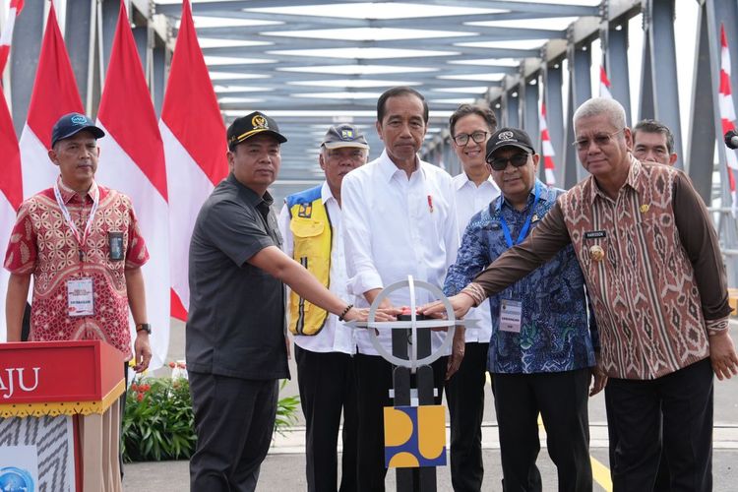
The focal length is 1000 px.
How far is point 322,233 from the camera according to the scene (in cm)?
516

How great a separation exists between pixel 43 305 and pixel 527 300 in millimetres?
2239

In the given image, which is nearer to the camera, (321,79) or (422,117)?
(422,117)

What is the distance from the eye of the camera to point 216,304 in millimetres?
4191

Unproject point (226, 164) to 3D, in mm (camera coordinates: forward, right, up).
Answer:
(7344, -1041, 594)

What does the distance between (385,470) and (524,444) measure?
0.63m

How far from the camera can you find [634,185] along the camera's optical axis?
4.01m

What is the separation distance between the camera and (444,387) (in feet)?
15.9

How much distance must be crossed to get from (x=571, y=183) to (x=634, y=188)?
50.4 feet

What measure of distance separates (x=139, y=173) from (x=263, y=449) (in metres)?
3.12

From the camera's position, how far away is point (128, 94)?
7.07m

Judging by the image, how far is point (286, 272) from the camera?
4102 millimetres

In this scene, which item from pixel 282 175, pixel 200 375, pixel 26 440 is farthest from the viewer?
pixel 282 175

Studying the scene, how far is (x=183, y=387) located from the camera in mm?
6773

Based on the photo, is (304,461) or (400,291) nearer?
(400,291)

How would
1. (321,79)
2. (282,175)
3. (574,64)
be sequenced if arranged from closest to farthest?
(574,64) < (321,79) < (282,175)

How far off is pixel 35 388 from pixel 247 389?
0.95 meters

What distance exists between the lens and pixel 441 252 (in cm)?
457

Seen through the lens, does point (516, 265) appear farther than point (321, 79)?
No

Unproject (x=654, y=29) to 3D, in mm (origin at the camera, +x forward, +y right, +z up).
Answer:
(14836, 4228, 3209)

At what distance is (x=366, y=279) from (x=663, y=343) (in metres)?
1.23

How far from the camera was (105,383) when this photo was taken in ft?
12.0

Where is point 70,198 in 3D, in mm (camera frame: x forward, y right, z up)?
(4809, -1432, 229)
